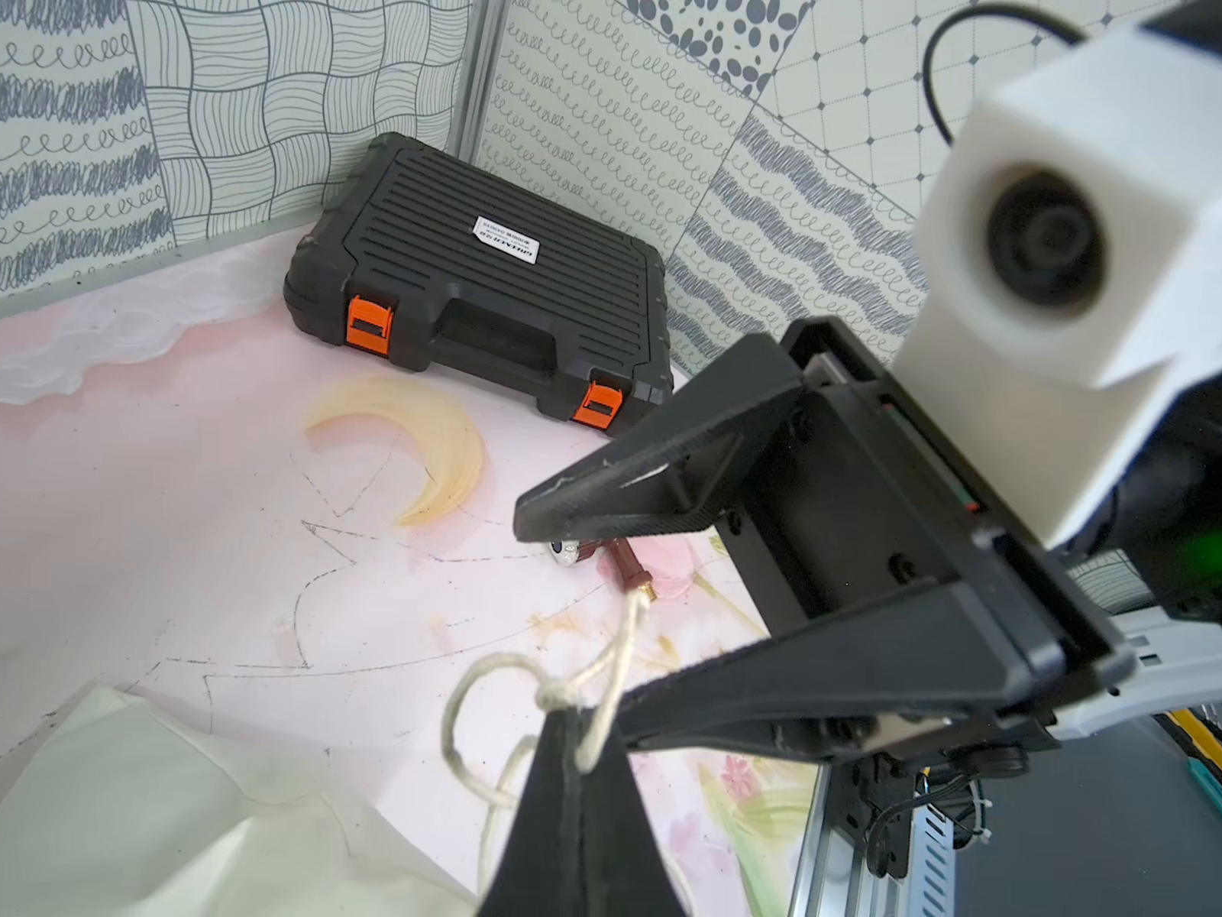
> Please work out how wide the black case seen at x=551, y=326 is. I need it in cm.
35.4 centimeters
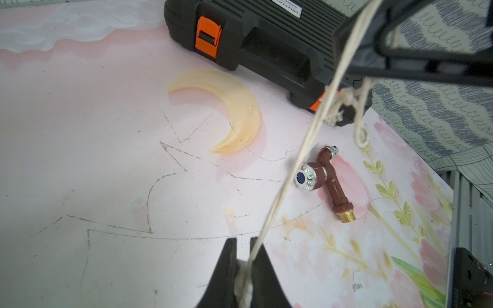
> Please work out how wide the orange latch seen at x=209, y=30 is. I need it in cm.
3.6 centimeters
